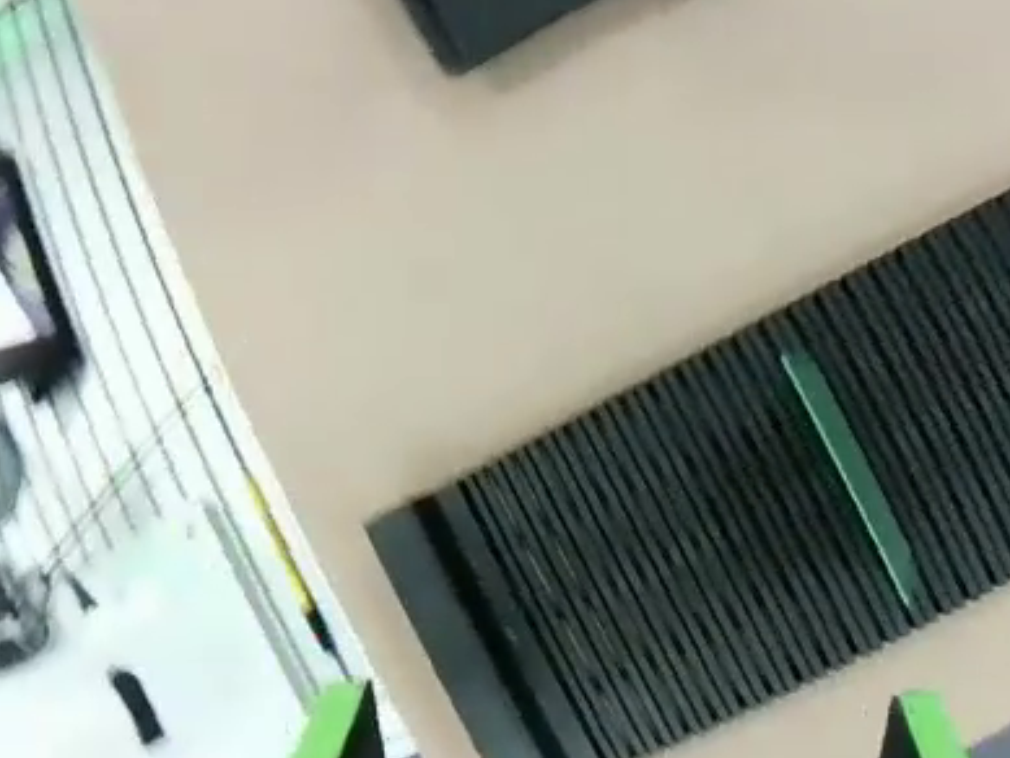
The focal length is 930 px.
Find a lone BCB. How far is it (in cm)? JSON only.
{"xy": [852, 484], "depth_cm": 45.2}
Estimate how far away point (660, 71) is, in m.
0.487
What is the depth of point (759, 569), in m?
0.461
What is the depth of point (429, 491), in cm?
50.5
